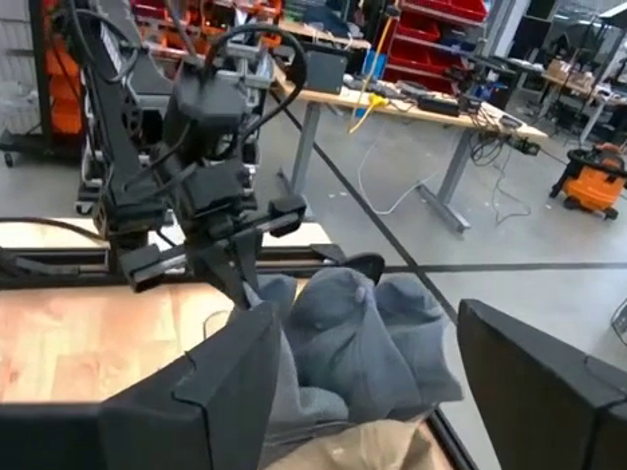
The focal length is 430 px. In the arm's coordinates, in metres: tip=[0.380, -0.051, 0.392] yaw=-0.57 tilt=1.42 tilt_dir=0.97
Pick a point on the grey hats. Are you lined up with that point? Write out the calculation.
Grey hats: pixel (355, 334)
Going straight down, the gripper lands: below the picture
Error right in the picture ≈ 0.061 m
Error up in the picture ≈ 0.238 m
Picture right, in the arm's axes = (cos(yaw), sin(yaw)) = (cos(-0.57), sin(-0.57)) = (0.842, -0.540)
Picture up, in the arm's axes = (-sin(yaw), cos(yaw)) = (0.540, 0.842)
Move = error right * picture right + error up * picture up = 0.061 * (0.842, -0.540) + 0.238 * (0.540, 0.842) = (0.180, 0.167) m
Target = tip + move = (0.380, -0.051) + (0.180, 0.167) = (0.560, 0.116) m
Distance to move = sqrt(0.180^2 + 0.167^2) = 0.246 m
Lined up (within 0.02 m)? 0.246 >= 0.02, so no
